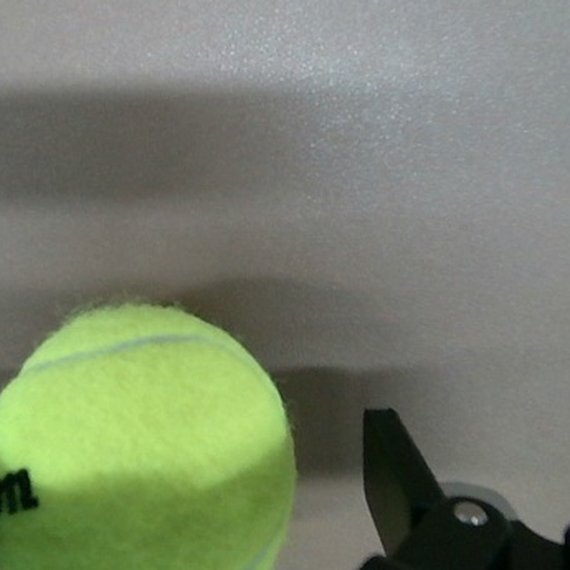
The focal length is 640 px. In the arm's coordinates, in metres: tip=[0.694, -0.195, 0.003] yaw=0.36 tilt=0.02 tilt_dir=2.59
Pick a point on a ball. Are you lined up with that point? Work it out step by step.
Ball: at (141, 456)
Going straight down, the gripper lands at: (176, 426)
Error right in the picture ≈ -0.003 m
Error up in the picture ≈ 0.017 m, after correcting for the viewing angle (in raw pixels, the point is below the landing spot)
Picture right, in the arm's axes = (cos(yaw), sin(yaw)) = (cos(0.36), sin(0.36)) = (0.936, 0.352)
Picture up, in the arm's axes = (-sin(yaw), cos(yaw)) = (-0.352, 0.936)
Move = error right · picture right + error up · picture up = -0.003 · (0.936, 0.352) + 0.017 · (-0.352, 0.936) = (-0.009, 0.015) m
Target = tip + move = (0.694, -0.195) + (-0.009, 0.015) = (0.685, -0.180) m
Distance to move = √((-0.009)² + 0.015²) = 0.017 m
Lined up (within 0.02 m)? 0.017 < 0.02, so yes
